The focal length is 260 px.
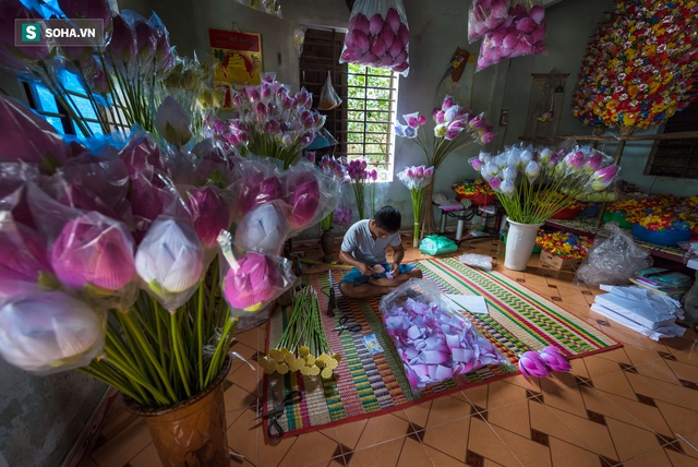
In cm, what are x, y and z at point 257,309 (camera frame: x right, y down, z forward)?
(-14, 12, 40)

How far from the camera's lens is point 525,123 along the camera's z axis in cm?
345

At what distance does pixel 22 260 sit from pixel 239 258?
21 centimetres

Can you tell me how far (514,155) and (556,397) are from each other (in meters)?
1.60

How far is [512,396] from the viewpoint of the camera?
1177 mm

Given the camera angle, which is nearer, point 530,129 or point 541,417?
point 541,417

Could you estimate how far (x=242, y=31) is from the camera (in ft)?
8.02

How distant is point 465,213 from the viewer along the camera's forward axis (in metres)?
3.27

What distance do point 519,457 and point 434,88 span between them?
129 inches

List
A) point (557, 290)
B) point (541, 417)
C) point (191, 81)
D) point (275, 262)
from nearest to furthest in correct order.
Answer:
point (275, 262) < point (191, 81) < point (541, 417) < point (557, 290)

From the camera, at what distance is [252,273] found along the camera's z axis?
0.36 m

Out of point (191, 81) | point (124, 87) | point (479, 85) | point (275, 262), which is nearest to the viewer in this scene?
point (275, 262)

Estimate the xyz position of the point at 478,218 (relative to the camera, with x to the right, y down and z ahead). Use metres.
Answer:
(1.74, -0.20, 3.52)

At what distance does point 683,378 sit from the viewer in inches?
51.1

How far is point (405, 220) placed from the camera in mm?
3490

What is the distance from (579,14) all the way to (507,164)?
2.82 m

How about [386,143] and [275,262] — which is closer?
[275,262]

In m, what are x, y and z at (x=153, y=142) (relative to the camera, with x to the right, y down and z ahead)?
(-0.30, -0.14, 0.40)

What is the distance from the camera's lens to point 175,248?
298 millimetres

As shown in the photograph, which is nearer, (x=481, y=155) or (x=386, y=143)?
(x=481, y=155)

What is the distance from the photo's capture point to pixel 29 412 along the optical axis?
759 millimetres

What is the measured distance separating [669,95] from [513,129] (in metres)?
1.49

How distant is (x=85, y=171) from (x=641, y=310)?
260 centimetres
